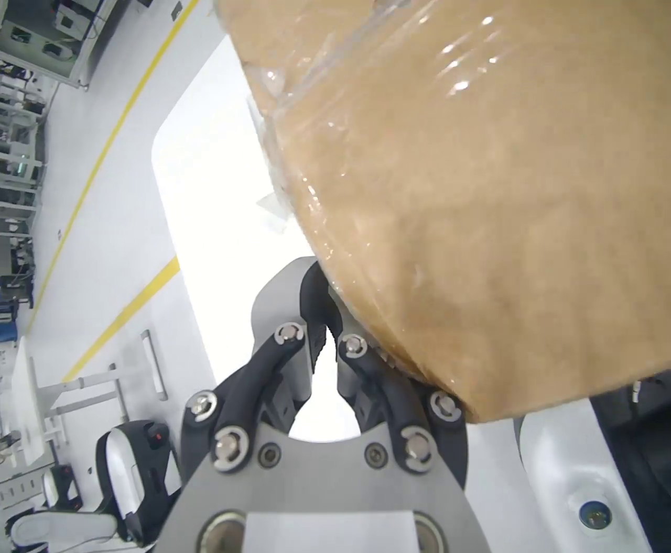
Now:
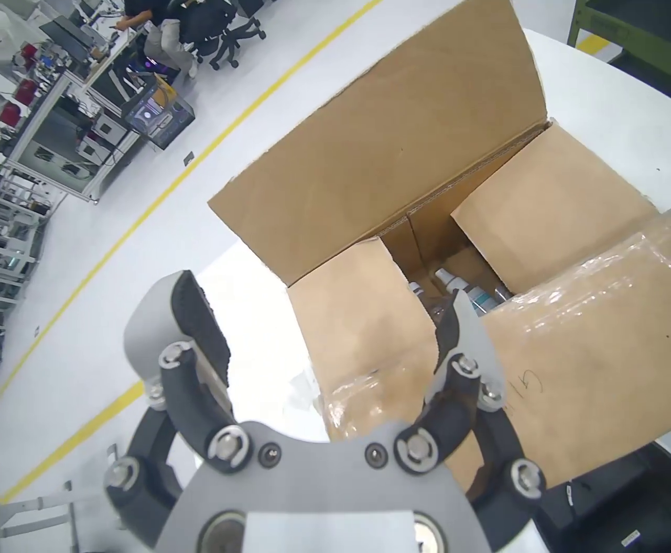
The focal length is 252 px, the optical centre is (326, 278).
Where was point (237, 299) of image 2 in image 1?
[228, 122]
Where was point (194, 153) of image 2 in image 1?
[182, 3]
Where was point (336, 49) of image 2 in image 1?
out of view
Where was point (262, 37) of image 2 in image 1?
out of view
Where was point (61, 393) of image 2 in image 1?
[93, 288]
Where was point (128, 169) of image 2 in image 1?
[113, 40]
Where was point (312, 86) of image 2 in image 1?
out of view
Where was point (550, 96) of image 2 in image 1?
out of view
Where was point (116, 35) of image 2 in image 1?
out of view
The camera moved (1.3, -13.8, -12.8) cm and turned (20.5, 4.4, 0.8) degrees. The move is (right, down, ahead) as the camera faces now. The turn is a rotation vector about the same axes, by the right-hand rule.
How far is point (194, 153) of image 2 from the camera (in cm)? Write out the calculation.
In image 1: (182, 3)
Lens distortion: too large to triangulate
Depth ≈ 203.1 cm
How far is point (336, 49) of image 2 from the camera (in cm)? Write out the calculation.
In image 1: out of view, so can't triangulate
Depth ≈ 167.2 cm
